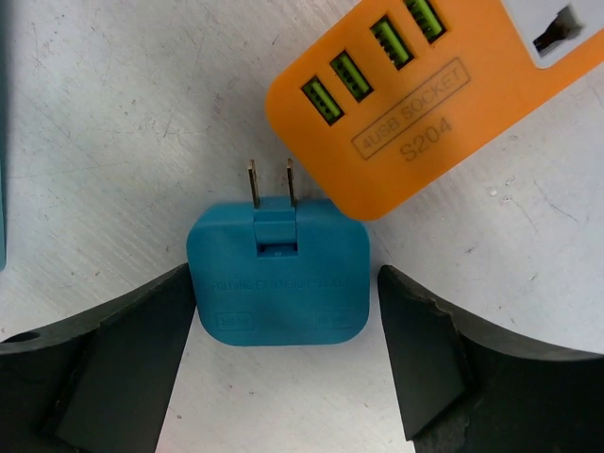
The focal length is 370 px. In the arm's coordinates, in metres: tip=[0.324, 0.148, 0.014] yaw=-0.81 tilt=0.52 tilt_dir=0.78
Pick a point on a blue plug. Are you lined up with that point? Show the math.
Blue plug: pixel (278, 274)
Where the gripper would land: (286, 273)
Error right in the picture ≈ -0.002 m
Error up in the picture ≈ 0.007 m
Picture right, in the arm's axes = (cos(yaw), sin(yaw)) = (cos(-0.81), sin(-0.81)) = (0.689, -0.724)
Picture up, in the arm's axes = (-sin(yaw), cos(yaw)) = (0.724, 0.689)
Move = error right · picture right + error up · picture up = -0.002 · (0.689, -0.724) + 0.007 · (0.724, 0.689) = (0.004, 0.006) m
Goal = tip + move = (0.324, 0.148) + (0.004, 0.006) = (0.328, 0.154) m
Distance to move = √(0.004² + 0.006²) = 0.007 m
Lined up (within 0.02 m)? 0.007 < 0.02, so yes
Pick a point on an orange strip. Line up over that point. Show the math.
Orange strip: pixel (406, 104)
Where the gripper would land: (286, 273)
Error right in the picture ≈ 0.033 m
Error up in the picture ≈ 0.065 m
Picture right, in the arm's axes = (cos(yaw), sin(yaw)) = (cos(-0.81), sin(-0.81)) = (0.689, -0.724)
Picture up, in the arm's axes = (-sin(yaw), cos(yaw)) = (0.724, 0.689)
Move = error right · picture right + error up · picture up = 0.033 · (0.689, -0.724) + 0.065 · (0.724, 0.689) = (0.070, 0.021) m
Goal = tip + move = (0.324, 0.148) + (0.070, 0.021) = (0.394, 0.169) m
Distance to move = √(0.070² + 0.021²) = 0.073 m
Lined up before moving (within 0.02 m)? 0.073 ≥ 0.02, so no
